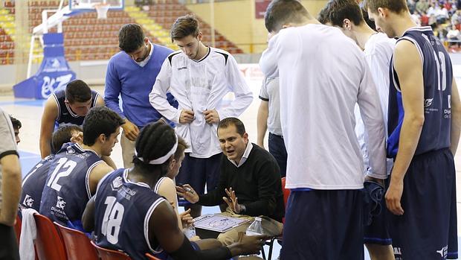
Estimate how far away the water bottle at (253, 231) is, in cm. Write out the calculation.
Endpoints: (258, 217), (253, 255)
Actual size ~ 23.0 cm
Size in pixels = sqrt((258 - 253)**2 + (255 - 217)**2) = 38 px
Focal length ~ 1360 px
Distance = focal length * actual size / size in pixels = 1360 * 23.0 / 38 = 823.2 cm
